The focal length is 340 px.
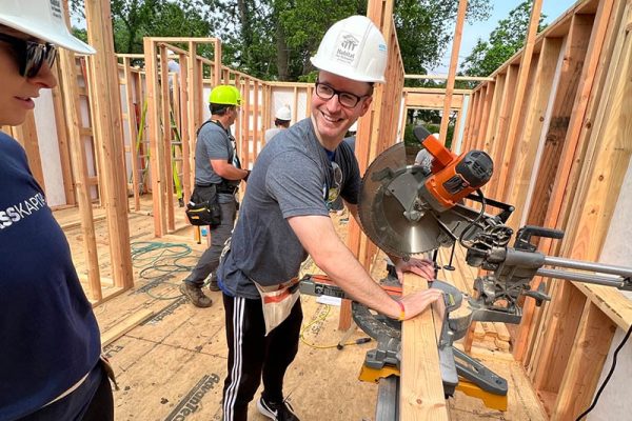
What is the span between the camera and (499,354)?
280 cm

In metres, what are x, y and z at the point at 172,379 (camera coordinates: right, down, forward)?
(-1.00, 1.17, 2.38)

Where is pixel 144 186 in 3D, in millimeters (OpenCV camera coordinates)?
(-3803, -527, 7621)

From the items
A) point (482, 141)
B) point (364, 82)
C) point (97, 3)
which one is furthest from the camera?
point (482, 141)

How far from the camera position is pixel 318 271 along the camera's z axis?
423 centimetres

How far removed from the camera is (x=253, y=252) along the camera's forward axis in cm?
146

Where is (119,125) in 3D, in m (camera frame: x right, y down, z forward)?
(-1.86, -0.80, 3.25)

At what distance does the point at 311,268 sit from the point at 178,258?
1739mm

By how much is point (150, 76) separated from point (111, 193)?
2.26 m

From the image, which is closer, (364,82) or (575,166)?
(364,82)

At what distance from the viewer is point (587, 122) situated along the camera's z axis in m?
2.05

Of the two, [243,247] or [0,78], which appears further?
[243,247]

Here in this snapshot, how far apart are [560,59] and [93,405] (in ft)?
12.5

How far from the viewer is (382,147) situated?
12.3 ft

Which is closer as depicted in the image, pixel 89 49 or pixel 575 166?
pixel 89 49

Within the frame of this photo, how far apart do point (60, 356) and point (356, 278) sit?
869 mm

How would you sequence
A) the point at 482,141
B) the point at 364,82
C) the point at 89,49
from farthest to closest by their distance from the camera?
1. the point at 482,141
2. the point at 364,82
3. the point at 89,49

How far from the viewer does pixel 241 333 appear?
1.54 metres

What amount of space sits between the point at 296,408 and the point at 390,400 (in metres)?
1.22

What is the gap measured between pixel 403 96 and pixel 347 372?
8245 millimetres

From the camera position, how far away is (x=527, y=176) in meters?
3.09

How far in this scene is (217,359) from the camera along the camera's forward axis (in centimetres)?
260

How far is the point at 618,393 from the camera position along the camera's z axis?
1685 millimetres
